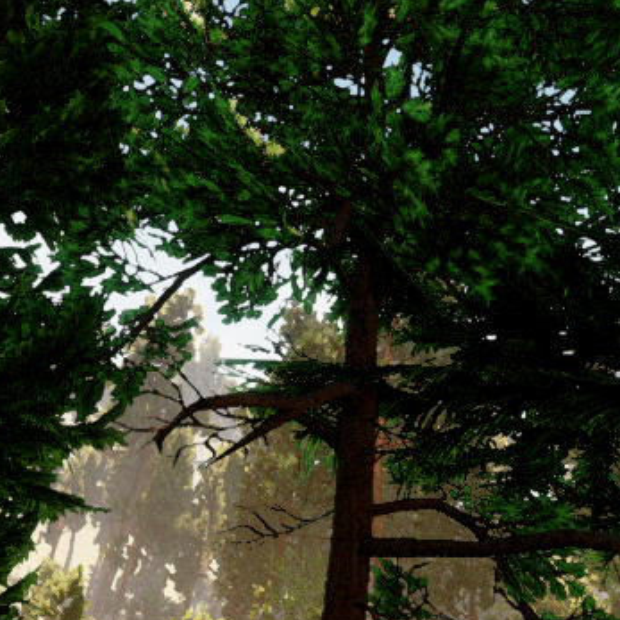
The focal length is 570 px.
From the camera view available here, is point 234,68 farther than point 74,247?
Yes

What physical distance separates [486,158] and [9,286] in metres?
6.19

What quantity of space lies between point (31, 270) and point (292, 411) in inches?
251

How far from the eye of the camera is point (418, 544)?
7.21 metres

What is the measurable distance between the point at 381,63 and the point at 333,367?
5.49 meters

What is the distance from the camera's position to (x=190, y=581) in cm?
8167

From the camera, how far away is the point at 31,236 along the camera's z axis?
7606 mm

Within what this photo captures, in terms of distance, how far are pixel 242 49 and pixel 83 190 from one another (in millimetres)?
3613

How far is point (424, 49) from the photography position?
211 inches

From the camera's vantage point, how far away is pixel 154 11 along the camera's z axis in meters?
4.18

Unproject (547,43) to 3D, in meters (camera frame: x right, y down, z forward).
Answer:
(2.27, -2.62, 5.65)

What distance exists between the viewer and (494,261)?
6.18m

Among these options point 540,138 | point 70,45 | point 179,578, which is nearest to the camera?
point 540,138

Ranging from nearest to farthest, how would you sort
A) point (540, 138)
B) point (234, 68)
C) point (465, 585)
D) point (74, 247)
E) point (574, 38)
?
point (574, 38)
point (540, 138)
point (74, 247)
point (234, 68)
point (465, 585)

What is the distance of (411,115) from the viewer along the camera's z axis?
3995mm

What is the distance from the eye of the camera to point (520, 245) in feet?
19.1

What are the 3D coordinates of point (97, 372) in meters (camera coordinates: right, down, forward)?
(-2.45, 0.69, 6.40)

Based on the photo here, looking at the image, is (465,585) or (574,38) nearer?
(574,38)

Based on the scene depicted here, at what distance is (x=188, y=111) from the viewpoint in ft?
14.0

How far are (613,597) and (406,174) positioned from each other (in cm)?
7169

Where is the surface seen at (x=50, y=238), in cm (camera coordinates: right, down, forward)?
(-376, -104, 776)

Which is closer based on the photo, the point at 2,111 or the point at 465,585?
the point at 2,111

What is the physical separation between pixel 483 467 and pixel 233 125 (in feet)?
20.0
